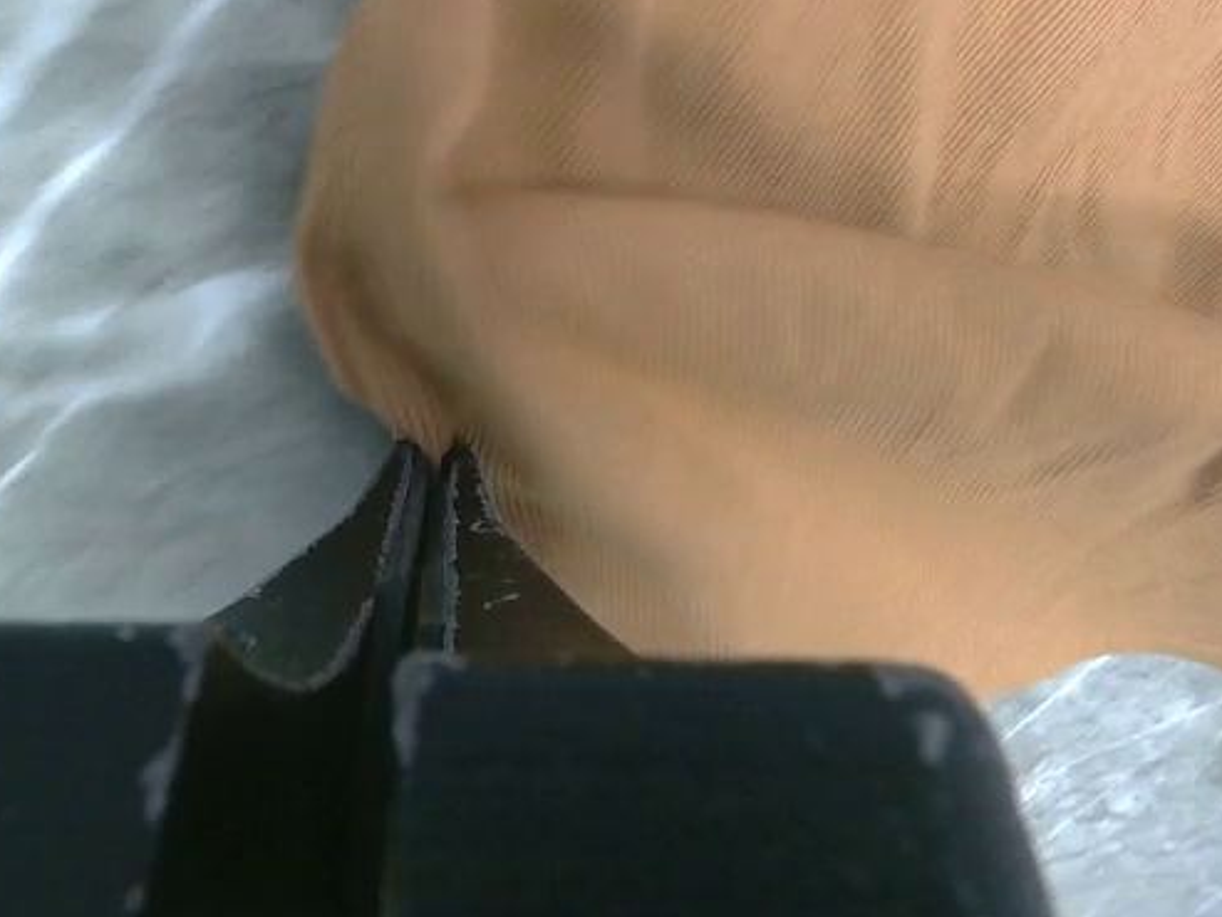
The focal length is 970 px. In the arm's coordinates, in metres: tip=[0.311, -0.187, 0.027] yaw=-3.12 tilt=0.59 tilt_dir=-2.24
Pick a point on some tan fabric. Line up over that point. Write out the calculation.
Tan fabric: at (791, 177)
Spot straight below the gripper: (423, 444)
Gap right in the picture ≈ 0.067 m
Gap up in the picture ≈ 0.037 m
Picture right, in the arm's axes = (cos(yaw), sin(yaw)) = (cos(-3.12), sin(-3.12)) = (-1.000, -0.022)
Picture up, in the arm's axes = (-sin(yaw), cos(yaw)) = (0.022, -1.000)
Move = gap right × picture right + gap up × picture up = 0.067 × (-1.000, -0.022) + 0.037 × (0.022, -1.000) = (-0.066, -0.038) m
New position = tip + move = (0.311, -0.187) + (-0.066, -0.038) = (0.245, -0.225) m
Length of the move = √((-0.066)² + (-0.038)²) = 0.076 m
Lined up to begin with (within 0.02 m)? 0.076 ≥ 0.02, so no
